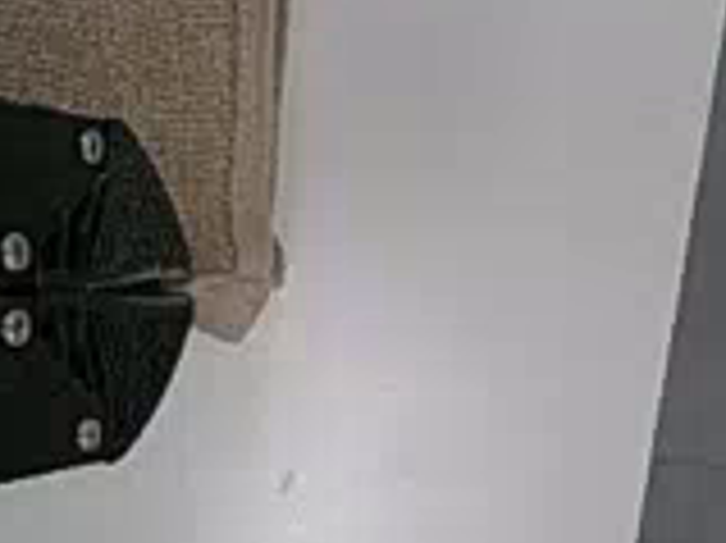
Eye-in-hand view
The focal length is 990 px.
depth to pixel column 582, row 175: 13.4 inches
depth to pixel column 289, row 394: 11.4 inches
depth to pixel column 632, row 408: 14.4 inches
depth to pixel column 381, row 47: 11.6 inches
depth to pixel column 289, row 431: 11.4 inches
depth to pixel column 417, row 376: 12.3 inches
